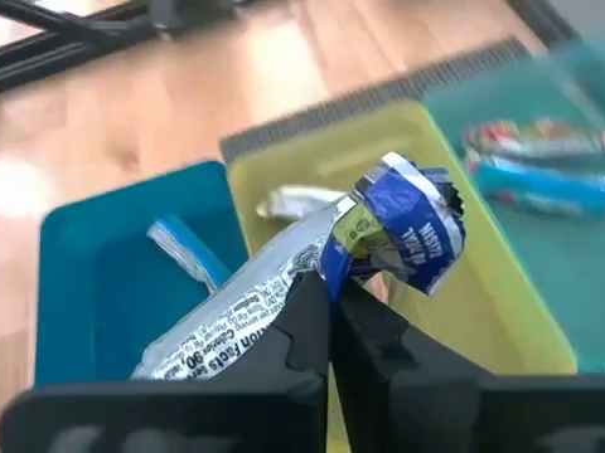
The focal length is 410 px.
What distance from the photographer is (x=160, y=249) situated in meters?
0.421

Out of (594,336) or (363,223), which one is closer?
(363,223)

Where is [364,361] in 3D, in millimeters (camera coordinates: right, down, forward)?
(10, 23, 70)

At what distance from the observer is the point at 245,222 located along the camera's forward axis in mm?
353

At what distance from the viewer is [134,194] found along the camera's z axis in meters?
0.390

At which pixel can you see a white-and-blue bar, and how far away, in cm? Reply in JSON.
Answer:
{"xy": [300, 271], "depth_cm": 10.8}

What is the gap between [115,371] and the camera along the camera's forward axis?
0.372m

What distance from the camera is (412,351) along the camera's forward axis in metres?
0.065

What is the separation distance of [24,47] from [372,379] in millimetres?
724

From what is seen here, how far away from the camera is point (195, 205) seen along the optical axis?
0.423 m

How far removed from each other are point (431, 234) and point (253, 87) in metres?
0.457

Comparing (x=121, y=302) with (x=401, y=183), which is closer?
(x=401, y=183)

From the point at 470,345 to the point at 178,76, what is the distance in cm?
46.7

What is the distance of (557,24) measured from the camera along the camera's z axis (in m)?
0.457

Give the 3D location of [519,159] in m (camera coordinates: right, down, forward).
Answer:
(0.205, -0.064, 0.394)

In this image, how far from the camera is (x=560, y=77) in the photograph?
41.1cm

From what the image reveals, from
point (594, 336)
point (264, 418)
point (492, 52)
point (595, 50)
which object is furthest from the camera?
point (492, 52)
